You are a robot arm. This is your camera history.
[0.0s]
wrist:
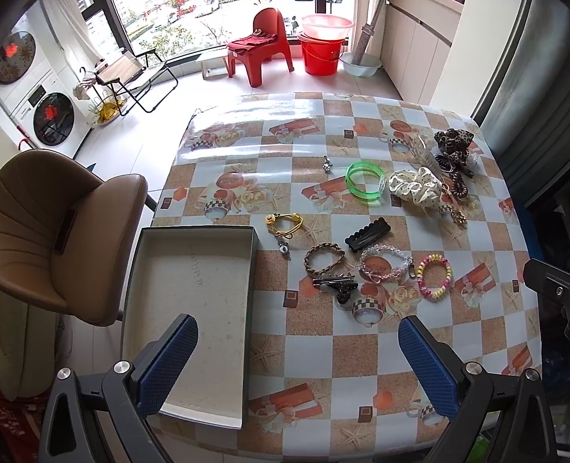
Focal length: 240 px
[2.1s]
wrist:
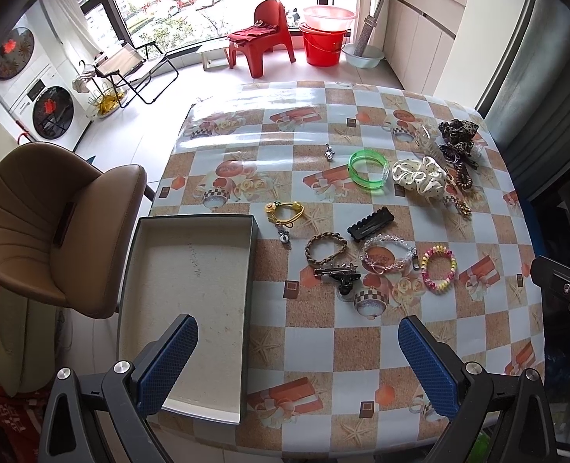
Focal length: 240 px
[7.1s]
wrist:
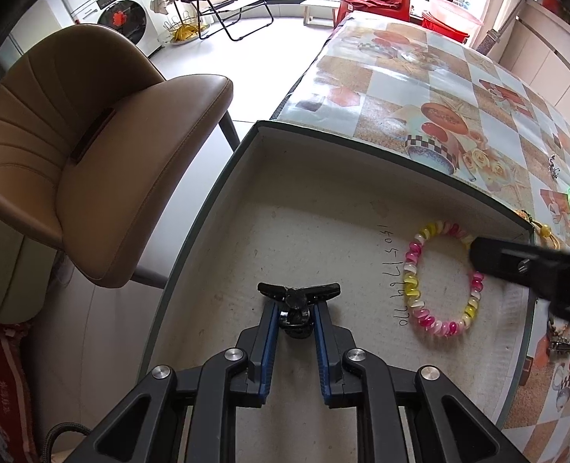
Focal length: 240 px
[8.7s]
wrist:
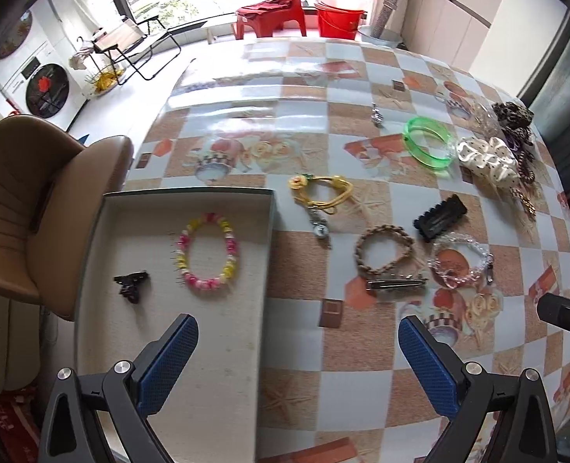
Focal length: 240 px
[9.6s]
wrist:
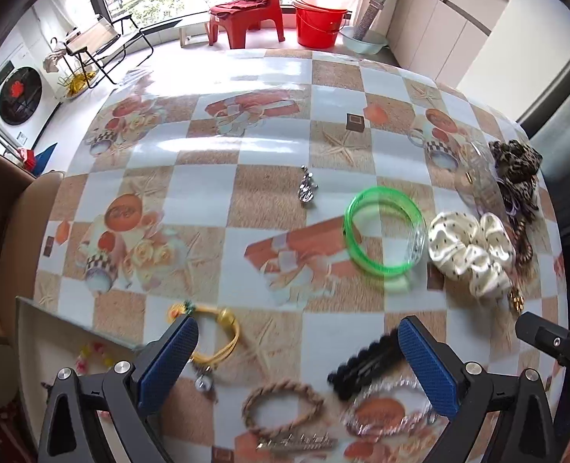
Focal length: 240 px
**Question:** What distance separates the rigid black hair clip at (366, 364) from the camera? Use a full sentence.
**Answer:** The camera's distance to the rigid black hair clip at (366, 364) comes out to 156 mm.

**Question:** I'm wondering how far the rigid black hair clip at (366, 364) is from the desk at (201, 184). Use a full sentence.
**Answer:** The straight-line distance between the desk at (201, 184) and the rigid black hair clip at (366, 364) is 211 mm.

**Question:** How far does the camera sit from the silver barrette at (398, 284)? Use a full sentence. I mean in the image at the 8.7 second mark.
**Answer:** Relative to the camera, the silver barrette at (398, 284) sits at a depth of 200 mm.

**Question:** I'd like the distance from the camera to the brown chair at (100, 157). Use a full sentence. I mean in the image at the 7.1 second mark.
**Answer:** The depth of the brown chair at (100, 157) is 393 mm.

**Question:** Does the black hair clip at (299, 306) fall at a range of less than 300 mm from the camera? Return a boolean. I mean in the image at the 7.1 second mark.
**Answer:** true

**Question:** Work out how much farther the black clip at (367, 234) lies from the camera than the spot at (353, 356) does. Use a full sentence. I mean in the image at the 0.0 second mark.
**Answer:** Relative to the camera, the black clip at (367, 234) is deeper than the spot at (353, 356) by 73 mm.

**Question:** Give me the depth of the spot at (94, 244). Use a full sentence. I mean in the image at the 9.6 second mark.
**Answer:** The distance between the lens and the spot at (94, 244) is 193 mm.

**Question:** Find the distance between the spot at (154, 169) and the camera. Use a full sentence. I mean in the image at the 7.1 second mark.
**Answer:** Looking through the camera, the spot at (154, 169) is about 356 mm away.

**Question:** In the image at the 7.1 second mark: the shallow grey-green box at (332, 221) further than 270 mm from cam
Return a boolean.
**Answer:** false

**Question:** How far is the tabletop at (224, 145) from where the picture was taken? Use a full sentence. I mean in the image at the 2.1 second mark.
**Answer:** In camera coordinates, the tabletop at (224, 145) has a depth of 458 mm.

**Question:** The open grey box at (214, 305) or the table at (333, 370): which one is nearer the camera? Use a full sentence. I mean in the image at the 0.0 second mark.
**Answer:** Out of the open grey box at (214, 305) and the table at (333, 370), closest to the camera is the table.

